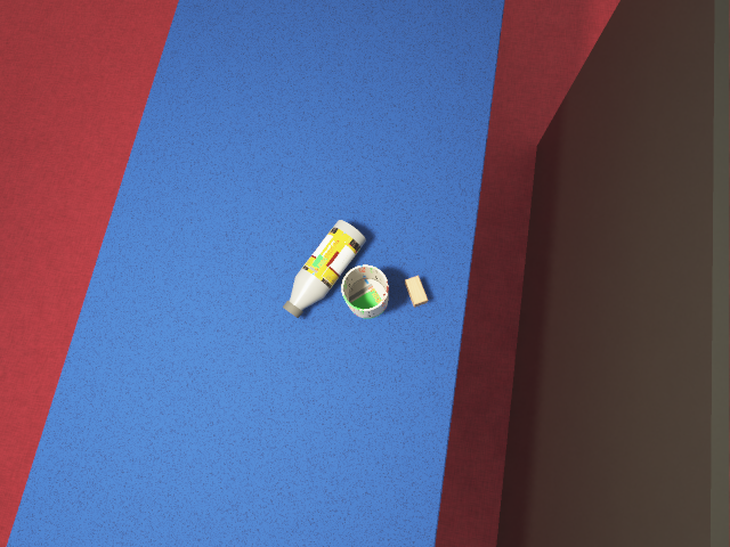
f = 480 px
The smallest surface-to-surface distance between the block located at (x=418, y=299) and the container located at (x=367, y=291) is 3.1 centimetres.
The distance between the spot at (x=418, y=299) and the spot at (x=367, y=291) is 8.2 centimetres.
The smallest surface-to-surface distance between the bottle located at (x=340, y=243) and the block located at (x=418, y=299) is 8.7 centimetres.
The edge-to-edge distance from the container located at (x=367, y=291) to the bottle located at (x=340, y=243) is 2.0 centimetres.
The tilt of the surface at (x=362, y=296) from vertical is 90 deg.
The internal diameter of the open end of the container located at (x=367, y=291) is 6.2 centimetres.
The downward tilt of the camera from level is 76 deg.
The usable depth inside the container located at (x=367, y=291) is 7.4 centimetres.
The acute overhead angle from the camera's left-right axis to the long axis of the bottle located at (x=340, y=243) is 54 deg.
